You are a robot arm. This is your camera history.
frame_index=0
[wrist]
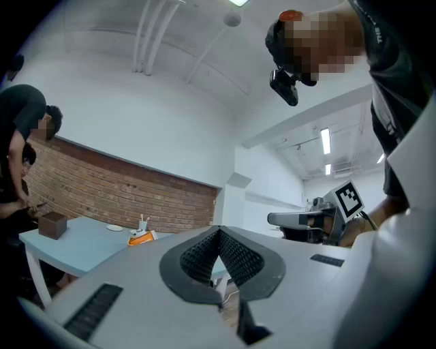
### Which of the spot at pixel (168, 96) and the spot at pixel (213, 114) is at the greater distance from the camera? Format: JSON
{"estimate": "spot at pixel (213, 114)"}

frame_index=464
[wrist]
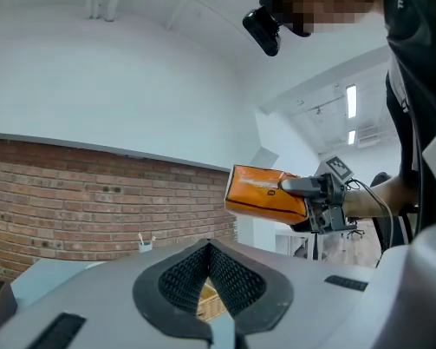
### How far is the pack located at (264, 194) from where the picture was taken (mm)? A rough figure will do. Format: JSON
{"estimate_mm": 221}

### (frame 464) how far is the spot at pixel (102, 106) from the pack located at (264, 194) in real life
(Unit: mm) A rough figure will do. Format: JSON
{"estimate_mm": 953}

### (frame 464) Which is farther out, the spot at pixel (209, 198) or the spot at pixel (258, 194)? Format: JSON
{"estimate": "spot at pixel (209, 198)"}

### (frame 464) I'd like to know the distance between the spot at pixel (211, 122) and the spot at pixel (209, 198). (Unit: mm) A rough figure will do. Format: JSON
{"estimate_mm": 685}

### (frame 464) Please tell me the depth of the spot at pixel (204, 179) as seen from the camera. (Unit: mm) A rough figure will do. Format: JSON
{"estimate_mm": 1127}

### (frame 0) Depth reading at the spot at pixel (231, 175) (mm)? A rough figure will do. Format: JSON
{"estimate_mm": 1359}

